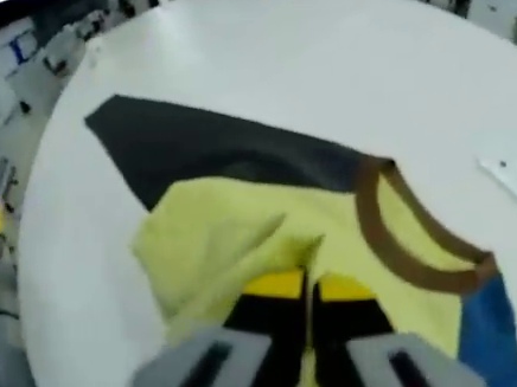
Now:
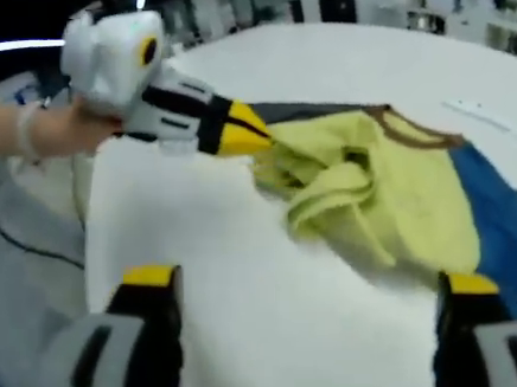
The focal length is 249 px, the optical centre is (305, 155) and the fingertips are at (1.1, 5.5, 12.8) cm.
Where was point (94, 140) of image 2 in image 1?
out of view
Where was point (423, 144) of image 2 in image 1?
[427, 275]
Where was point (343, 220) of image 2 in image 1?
out of view
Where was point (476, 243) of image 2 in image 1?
out of view
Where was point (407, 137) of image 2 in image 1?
[404, 252]
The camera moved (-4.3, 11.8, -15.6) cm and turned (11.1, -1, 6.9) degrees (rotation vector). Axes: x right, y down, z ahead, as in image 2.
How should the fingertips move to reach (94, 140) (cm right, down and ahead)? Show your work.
Match in image 1: out of view, so can't triangulate
Estimated depth ≈ 16.0 cm
Right of the camera ≈ -18.5 cm
Down from the camera ≈ -1.3 cm
From the fingertips = (right, down, depth) - fingertips = (-18.5, -1.3, 16.0) - (1.1, 5.5, 12.8) = (-19.6, -6.8, 3.2) cm
If I closed now, would that point be between the fingertips? no
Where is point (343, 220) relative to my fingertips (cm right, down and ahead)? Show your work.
Match in image 1: out of view, so can't triangulate
Estimated depth ≈ 19.1 cm
Right of the camera ≈ 3.1 cm
Down from the camera ≈ 5.2 cm
From the fingertips = (right, down, depth) - fingertips = (3.1, 5.2, 19.1) - (1.1, 5.5, 12.8) = (2.0, -0.3, 6.3) cm
If I closed now, would that point be between the fingertips? no
